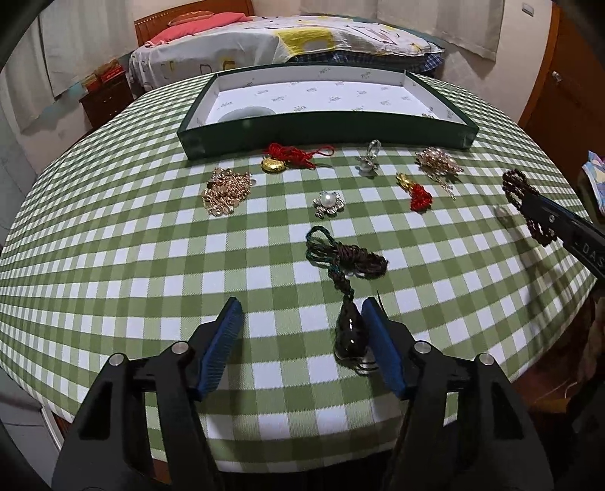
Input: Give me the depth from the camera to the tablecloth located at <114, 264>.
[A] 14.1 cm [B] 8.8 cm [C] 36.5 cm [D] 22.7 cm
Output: [A]
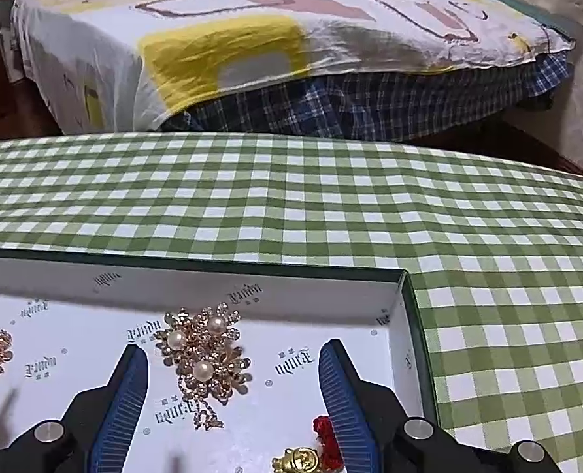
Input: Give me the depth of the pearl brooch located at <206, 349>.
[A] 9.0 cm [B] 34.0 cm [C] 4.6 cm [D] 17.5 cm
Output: [D]
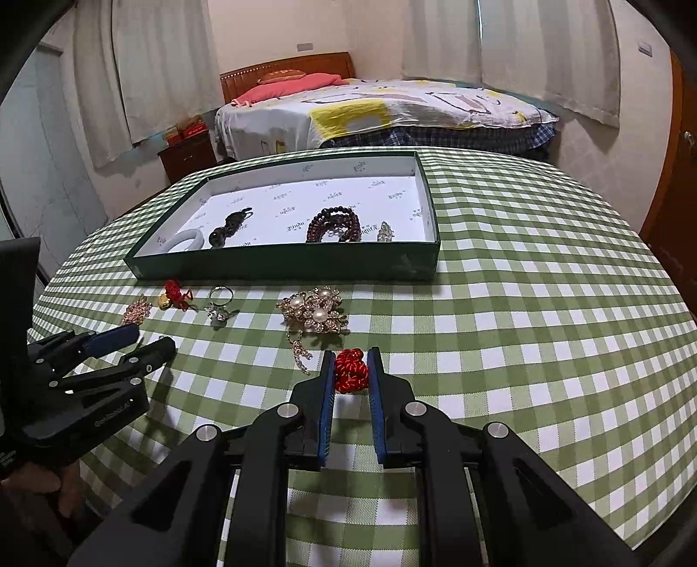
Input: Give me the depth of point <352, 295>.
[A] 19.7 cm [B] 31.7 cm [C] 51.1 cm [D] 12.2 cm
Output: [A]
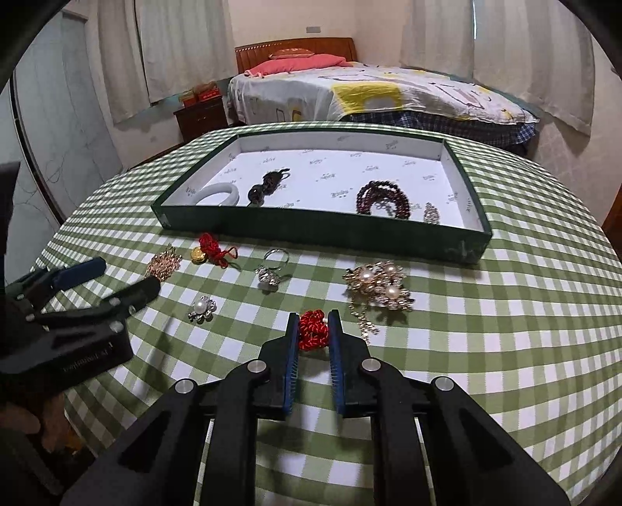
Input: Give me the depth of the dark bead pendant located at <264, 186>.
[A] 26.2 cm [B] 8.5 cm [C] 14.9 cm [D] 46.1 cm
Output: [A]
